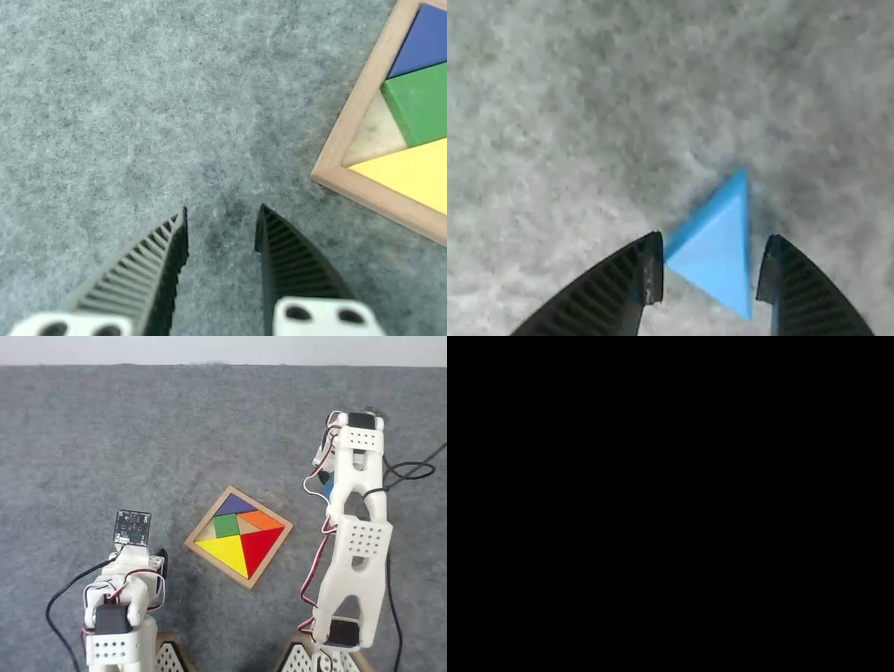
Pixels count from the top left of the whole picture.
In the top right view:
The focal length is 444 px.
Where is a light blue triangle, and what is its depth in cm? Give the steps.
Location: (716, 248)
Edge pixels: (664, 246), (750, 245)
Span in the image = √((750 - 664)² + (246 - 245)²) = 86 px
True span ≈ 2.5 cm
Depth = focal length · true span / span in the image = 444 · 2.5 / 86 = 12.9 cm
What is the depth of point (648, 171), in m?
0.12
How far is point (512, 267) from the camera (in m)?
0.14
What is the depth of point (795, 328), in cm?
9.2
